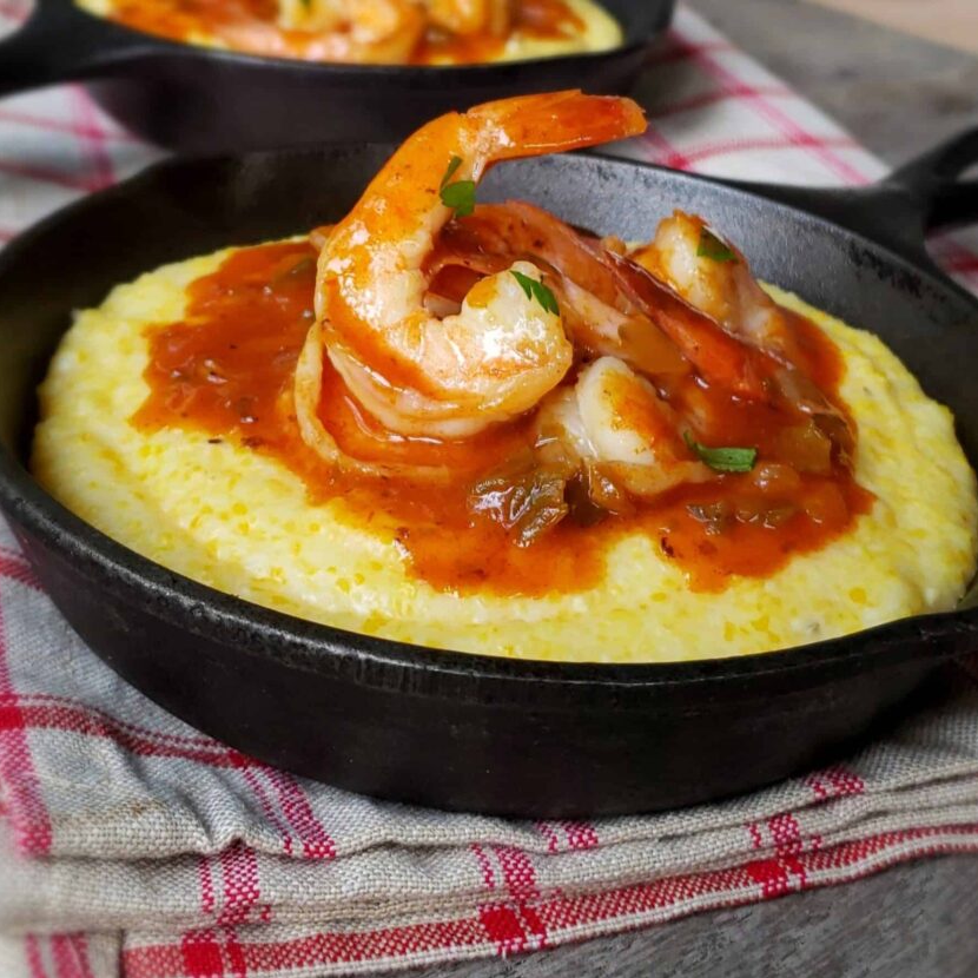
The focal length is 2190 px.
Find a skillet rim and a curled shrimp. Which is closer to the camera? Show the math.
Skillet rim: pixel (453, 662), depth ≈ 29.5 cm
Curled shrimp: pixel (395, 281), depth ≈ 33.5 cm
Comparison: 29.5 < 33.5
Closer to the camera: skillet rim
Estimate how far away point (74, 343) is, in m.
0.38
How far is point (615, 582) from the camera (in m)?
0.33
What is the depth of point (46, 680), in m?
0.33
